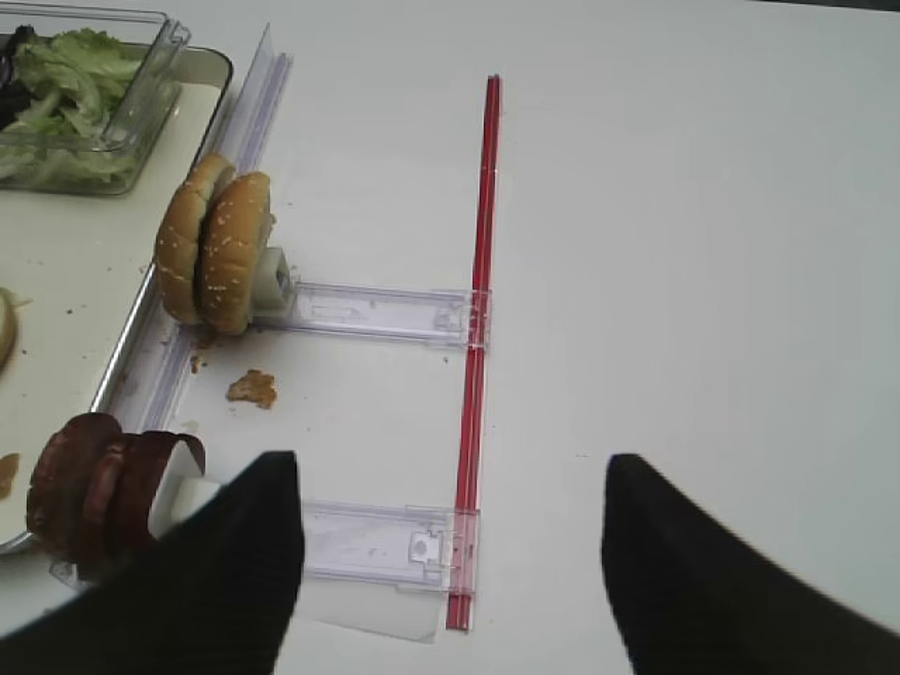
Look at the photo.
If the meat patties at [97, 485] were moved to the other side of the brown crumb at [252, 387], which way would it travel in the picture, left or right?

right

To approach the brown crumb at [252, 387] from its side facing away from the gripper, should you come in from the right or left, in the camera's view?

left

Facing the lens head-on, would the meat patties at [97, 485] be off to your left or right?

right

